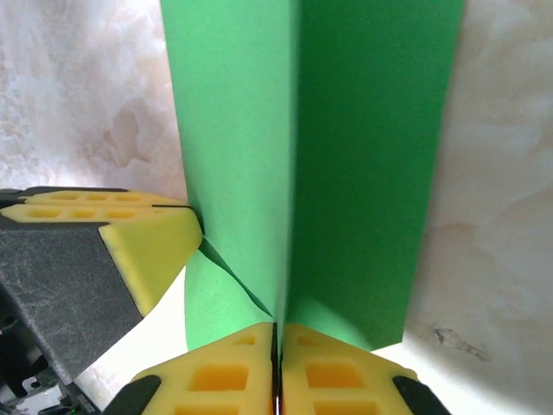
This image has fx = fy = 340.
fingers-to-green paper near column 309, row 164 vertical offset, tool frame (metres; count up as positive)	+0.050
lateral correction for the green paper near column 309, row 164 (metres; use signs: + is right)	+0.006
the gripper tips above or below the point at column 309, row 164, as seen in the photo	below
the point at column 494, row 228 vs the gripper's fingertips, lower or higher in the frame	higher
